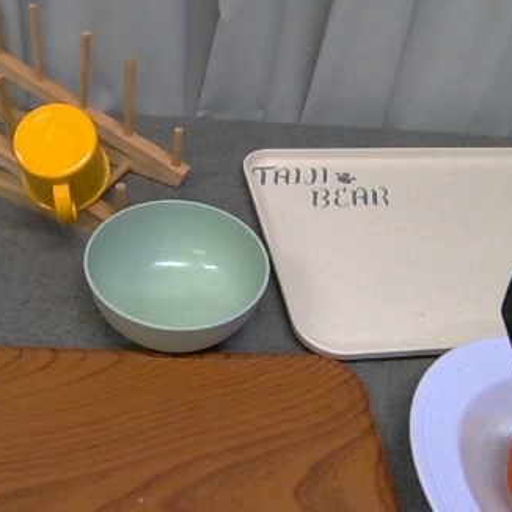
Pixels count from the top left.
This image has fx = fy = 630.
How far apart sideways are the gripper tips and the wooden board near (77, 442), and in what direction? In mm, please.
Left 73 mm.
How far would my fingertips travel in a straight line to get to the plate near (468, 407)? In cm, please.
37.8 cm.
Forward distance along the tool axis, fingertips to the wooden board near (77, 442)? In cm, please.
17.0 cm.
